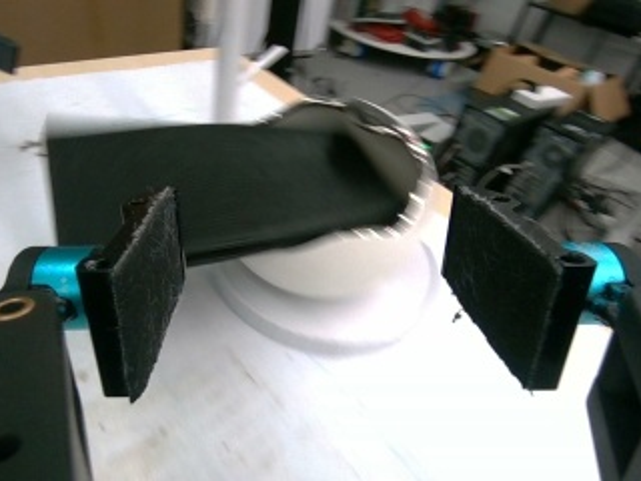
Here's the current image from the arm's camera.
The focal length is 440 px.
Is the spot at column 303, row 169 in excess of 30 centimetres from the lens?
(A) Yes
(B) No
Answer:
(B) No
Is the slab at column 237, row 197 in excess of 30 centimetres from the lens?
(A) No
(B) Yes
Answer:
(A) No
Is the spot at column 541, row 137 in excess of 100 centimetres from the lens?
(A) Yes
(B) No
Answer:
(A) Yes
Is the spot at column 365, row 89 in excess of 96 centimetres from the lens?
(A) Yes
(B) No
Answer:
(A) Yes
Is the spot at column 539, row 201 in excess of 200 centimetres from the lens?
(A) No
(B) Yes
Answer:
(A) No
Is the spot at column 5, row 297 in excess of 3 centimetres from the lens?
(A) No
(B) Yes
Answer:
(B) Yes
